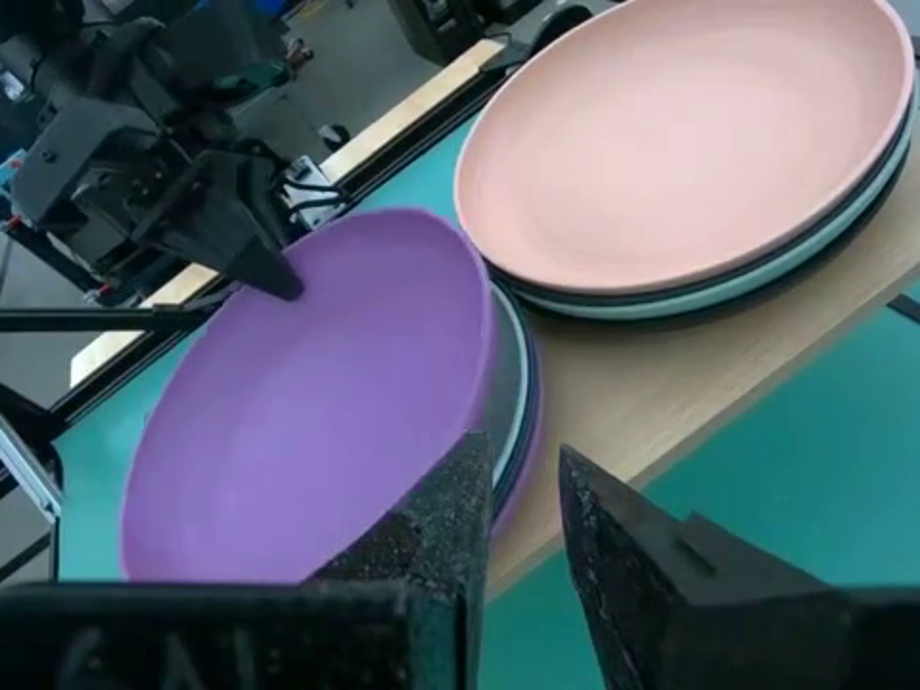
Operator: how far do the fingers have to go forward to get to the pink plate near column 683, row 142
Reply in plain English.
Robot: Projected onto the approach axis, the distance from the fingertips to the pink plate near column 683, row 142 comes to 19.9 cm.
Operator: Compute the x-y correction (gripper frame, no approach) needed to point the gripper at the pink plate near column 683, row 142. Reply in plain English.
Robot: The alignment correction needed for the pink plate near column 683, row 142 in the end effector's frame is 9.3 cm right and 4.5 cm up.
